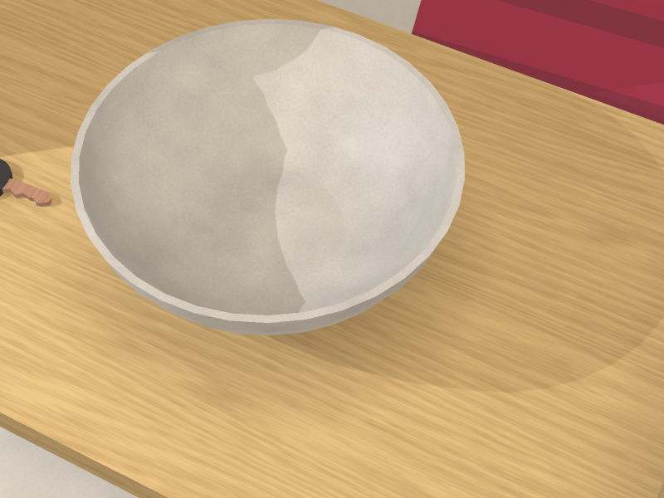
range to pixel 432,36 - 0.542 meters
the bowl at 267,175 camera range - 0.462 meters
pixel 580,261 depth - 0.443 meters
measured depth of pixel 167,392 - 0.405 meters
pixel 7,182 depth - 0.458 meters
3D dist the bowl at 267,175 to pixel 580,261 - 0.136 meters
